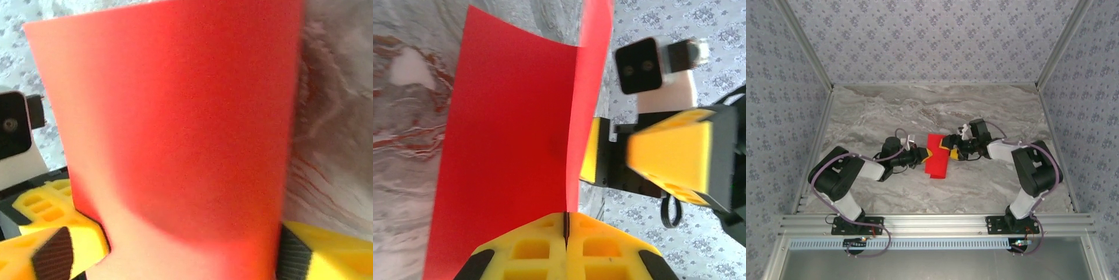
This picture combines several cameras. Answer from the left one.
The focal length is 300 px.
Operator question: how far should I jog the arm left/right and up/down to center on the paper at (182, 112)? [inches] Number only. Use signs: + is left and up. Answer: -0.1, 1.7
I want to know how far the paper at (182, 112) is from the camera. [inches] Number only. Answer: 2.9
